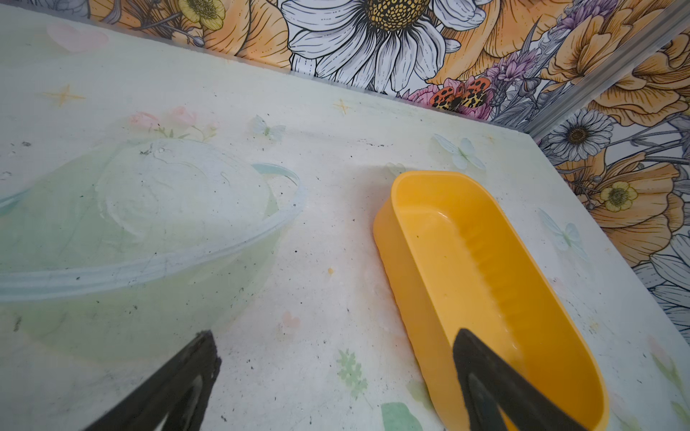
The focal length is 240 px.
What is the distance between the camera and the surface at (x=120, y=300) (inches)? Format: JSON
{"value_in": 6.9}

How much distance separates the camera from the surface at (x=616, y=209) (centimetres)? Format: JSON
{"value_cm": 56.3}

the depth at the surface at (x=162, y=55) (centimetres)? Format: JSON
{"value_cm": 31.4}

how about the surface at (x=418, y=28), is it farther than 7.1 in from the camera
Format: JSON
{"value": true}

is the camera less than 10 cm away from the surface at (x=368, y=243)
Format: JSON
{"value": false}

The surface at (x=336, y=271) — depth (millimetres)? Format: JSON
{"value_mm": 249}

